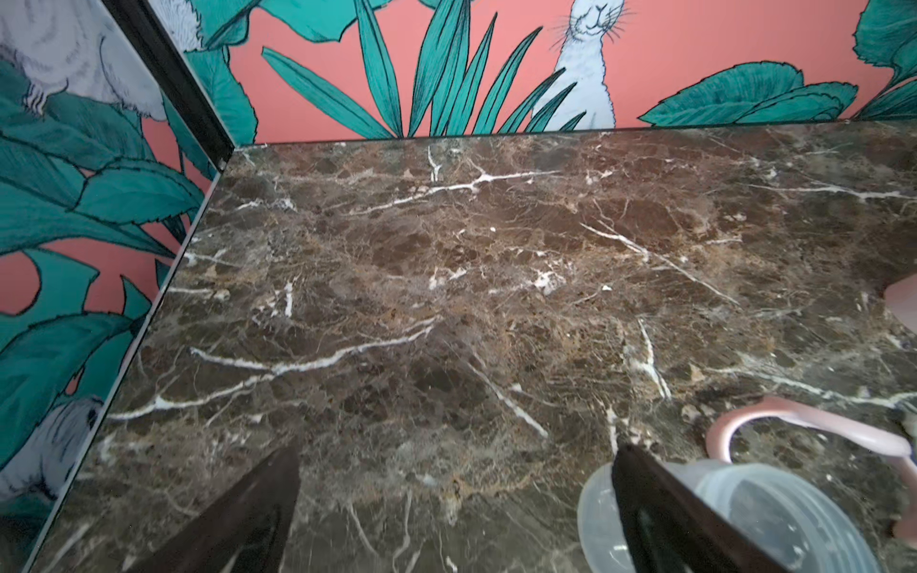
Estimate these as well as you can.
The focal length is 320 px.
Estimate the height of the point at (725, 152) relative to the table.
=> 0.0 cm
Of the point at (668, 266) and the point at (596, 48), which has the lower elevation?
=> the point at (668, 266)
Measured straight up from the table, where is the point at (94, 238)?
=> 4.3 cm
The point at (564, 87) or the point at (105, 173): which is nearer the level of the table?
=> the point at (564, 87)
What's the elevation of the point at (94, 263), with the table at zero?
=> 3.1 cm
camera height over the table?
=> 28.3 cm
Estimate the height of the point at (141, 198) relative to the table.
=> 2.7 cm
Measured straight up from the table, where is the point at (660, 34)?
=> 9.9 cm
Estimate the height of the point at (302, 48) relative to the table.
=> 10.1 cm
